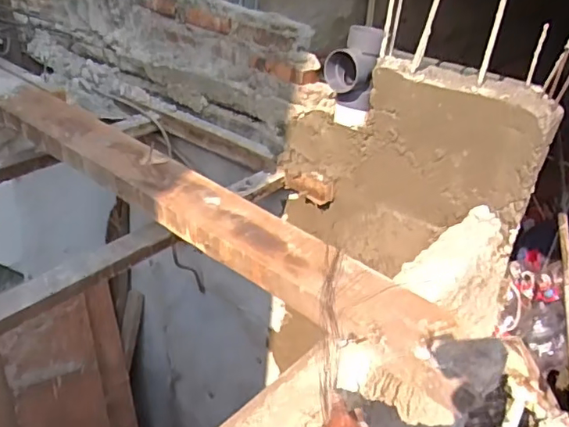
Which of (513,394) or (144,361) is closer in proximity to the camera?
(513,394)

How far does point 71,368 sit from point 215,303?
1.927 feet

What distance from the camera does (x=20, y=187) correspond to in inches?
71.67

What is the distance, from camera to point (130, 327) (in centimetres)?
229.4

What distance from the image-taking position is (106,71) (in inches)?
73.69

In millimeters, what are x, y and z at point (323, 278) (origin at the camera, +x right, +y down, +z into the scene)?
(59, 98, 848)

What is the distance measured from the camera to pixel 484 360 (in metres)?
0.747

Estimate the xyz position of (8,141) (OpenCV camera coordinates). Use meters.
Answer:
(-0.836, -0.216, 1.683)

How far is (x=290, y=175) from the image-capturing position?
1461mm

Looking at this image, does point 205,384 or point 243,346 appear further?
point 205,384

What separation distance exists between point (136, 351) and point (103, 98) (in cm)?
109.9

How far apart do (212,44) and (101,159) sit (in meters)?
0.640

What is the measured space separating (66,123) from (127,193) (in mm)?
276

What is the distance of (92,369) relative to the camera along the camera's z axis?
2.055 metres

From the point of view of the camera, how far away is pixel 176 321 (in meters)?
2.158

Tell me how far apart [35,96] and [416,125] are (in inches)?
33.89

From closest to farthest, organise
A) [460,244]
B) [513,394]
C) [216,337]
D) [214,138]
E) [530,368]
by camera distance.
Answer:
[460,244] → [214,138] → [513,394] → [216,337] → [530,368]

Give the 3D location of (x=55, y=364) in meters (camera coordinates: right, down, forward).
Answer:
(-0.825, 0.543, 2.008)

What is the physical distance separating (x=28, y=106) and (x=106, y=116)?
60.9cm

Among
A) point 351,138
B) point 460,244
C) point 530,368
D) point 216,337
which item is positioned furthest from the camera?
point 530,368

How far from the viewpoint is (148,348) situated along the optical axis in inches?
93.23

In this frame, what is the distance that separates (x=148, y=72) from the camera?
1764 mm

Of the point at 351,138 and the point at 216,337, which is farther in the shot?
the point at 216,337
